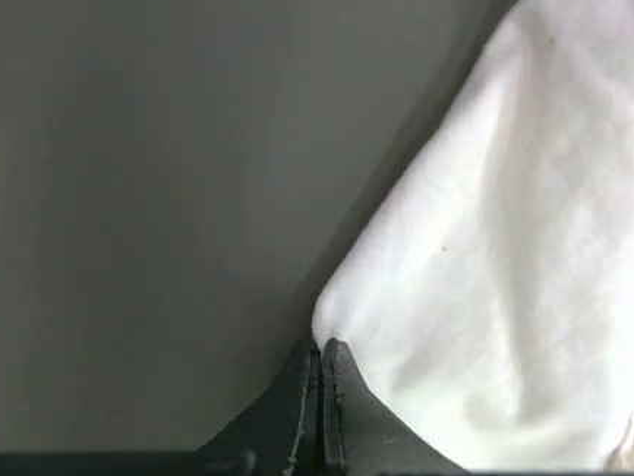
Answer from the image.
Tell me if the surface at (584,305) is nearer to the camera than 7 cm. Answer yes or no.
no
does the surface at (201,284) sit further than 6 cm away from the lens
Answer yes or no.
yes
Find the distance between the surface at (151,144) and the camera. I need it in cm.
Around 13.1 cm.
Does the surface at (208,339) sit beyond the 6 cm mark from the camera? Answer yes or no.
yes
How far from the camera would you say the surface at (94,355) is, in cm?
The depth is 12.8 cm.
